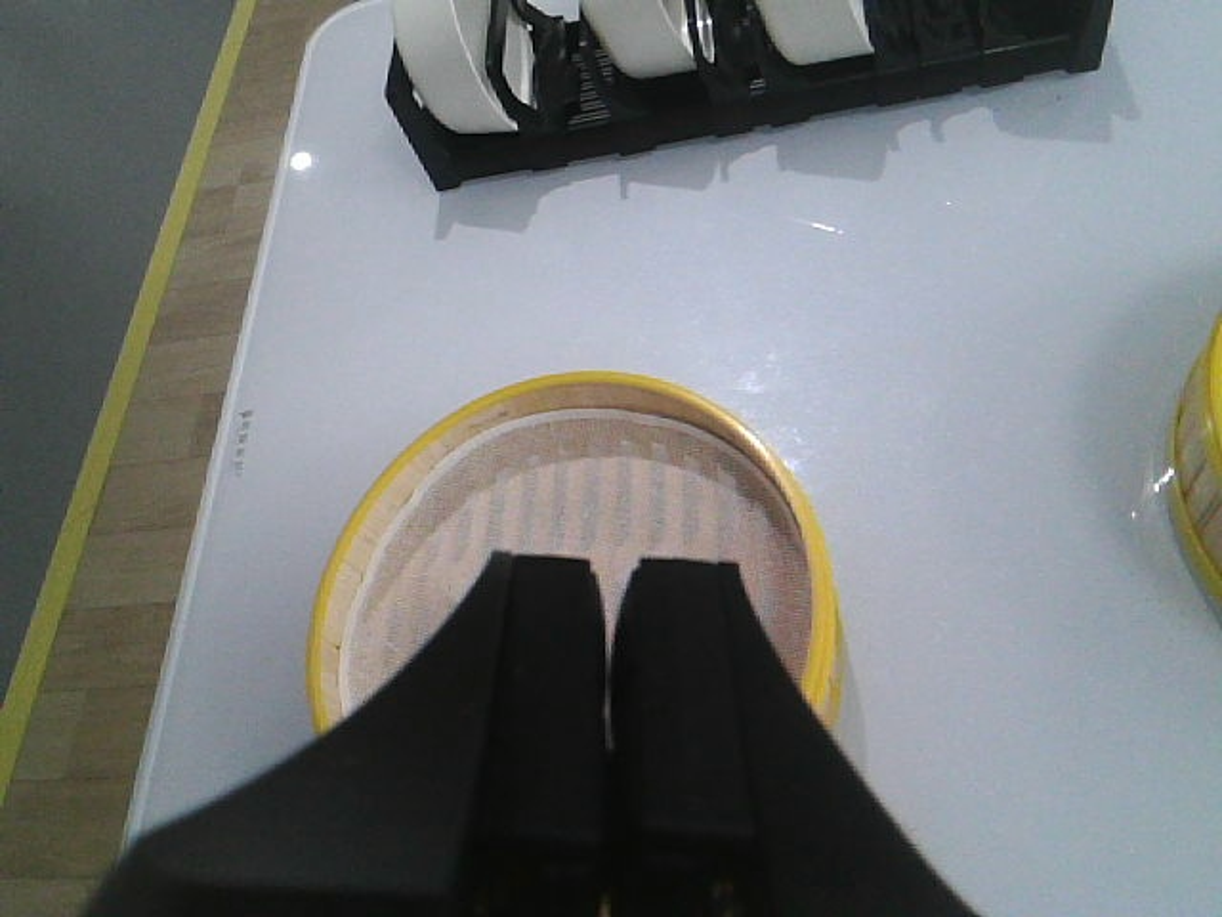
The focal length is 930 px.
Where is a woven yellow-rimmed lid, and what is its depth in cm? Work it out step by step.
Location: (613, 469)
Endpoints: (334, 552), (823, 544)
Span in the image = √((823 − 334)² + (552 − 544)²) = 489 px
Actual span ≈ 21.5 cm
Distance = focal length × actual span / span in the image = 930 × 21.5 / 489 = 40.9 cm
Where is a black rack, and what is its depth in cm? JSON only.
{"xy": [936, 46], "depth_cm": 53.9}
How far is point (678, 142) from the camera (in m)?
0.587
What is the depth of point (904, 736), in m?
0.383
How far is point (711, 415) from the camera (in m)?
0.412
